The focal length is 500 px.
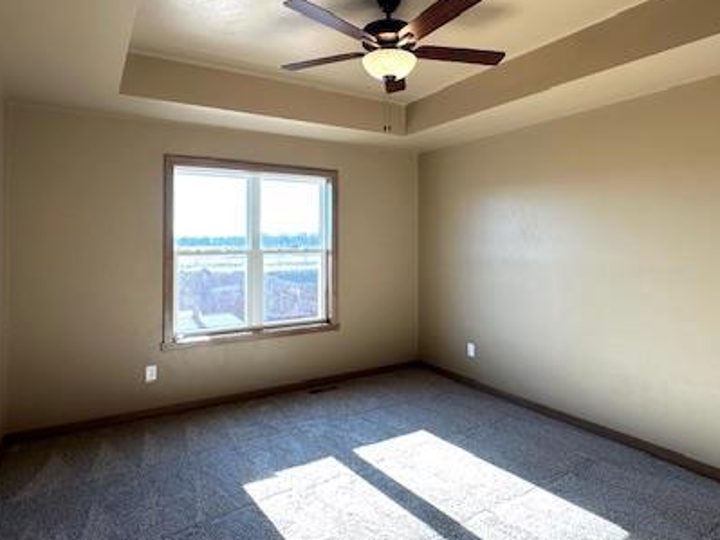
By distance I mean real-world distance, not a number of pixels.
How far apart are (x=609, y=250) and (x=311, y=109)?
8.21 ft

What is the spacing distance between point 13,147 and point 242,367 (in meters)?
2.37

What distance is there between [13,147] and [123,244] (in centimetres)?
96

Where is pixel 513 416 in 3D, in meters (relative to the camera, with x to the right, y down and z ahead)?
(1.22, 1.14, 3.99)

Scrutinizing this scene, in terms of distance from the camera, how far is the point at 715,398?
9.78 feet

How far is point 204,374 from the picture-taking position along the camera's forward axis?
4.25 metres

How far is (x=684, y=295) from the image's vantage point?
3.09 m

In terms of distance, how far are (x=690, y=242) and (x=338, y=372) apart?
10.4ft

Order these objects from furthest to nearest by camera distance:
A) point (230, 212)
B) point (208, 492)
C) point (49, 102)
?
1. point (230, 212)
2. point (49, 102)
3. point (208, 492)

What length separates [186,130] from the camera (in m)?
4.05

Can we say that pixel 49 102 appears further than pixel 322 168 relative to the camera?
No

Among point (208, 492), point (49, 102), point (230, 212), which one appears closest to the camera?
point (208, 492)

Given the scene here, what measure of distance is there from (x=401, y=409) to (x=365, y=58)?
2.79 m

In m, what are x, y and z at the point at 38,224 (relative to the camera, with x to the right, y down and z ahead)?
(-2.25, -0.33, 3.60)

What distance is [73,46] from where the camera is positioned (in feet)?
8.25

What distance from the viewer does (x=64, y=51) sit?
8.49ft

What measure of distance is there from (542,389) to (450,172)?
2171mm

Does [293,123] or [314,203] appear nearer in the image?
[293,123]

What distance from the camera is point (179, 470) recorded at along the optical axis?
315 centimetres

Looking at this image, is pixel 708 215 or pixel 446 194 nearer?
pixel 708 215

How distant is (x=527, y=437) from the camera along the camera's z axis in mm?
3570

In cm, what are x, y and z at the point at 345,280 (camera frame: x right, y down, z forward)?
(-13, 9, 492)

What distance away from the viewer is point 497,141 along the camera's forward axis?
4.35 m
